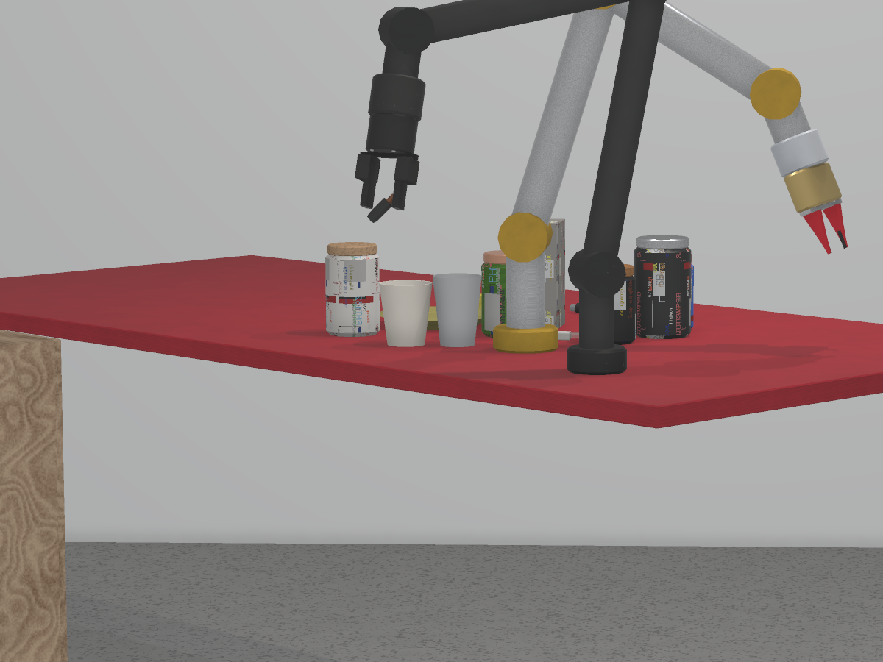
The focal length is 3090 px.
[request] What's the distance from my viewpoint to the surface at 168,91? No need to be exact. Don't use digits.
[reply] Seven hundred twenty-three centimetres
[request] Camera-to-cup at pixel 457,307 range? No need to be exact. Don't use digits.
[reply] Four hundred sixty-three centimetres
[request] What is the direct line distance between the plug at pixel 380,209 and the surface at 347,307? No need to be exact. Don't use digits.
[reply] Fifty-two centimetres
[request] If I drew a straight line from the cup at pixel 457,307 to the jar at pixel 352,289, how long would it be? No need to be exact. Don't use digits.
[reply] Twenty-one centimetres
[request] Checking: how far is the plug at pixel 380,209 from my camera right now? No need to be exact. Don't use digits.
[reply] Four hundred twenty-seven centimetres
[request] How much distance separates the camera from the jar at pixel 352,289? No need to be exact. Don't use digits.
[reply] Four hundred seventy-six centimetres
